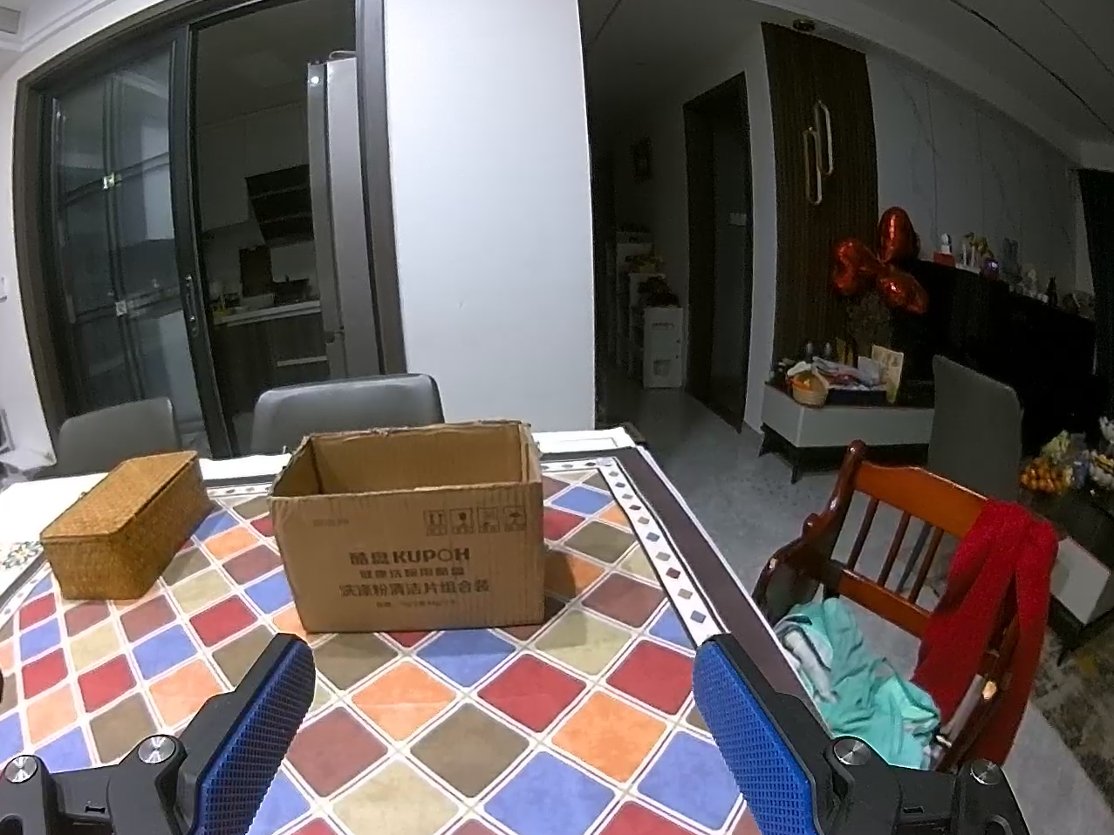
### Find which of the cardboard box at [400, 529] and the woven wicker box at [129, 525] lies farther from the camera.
The woven wicker box.

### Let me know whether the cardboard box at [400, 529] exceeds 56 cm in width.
No.

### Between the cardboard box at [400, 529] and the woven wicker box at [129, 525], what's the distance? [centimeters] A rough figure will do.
37 cm.

